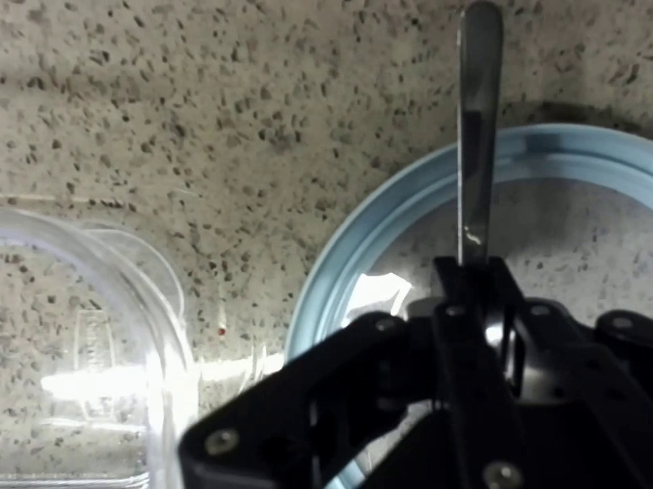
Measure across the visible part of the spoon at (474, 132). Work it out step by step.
Physical span ~ 1.1 cm
Opposite edges: (458, 132), (495, 132)
Span in the image = 495 - 458 = 37 px
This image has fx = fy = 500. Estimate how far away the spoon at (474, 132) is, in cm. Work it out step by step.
Depth = focal length * physical span / span in the image = 500 * 1.1 / 37 = 14.9 cm
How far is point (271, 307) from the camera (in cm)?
18.6
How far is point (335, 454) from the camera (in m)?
0.105
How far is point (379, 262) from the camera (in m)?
0.183
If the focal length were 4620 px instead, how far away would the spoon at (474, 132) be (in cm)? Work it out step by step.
Depth = focal length * physical span / span in the image = 4620 * 1.1 / 37 = 137.4 cm
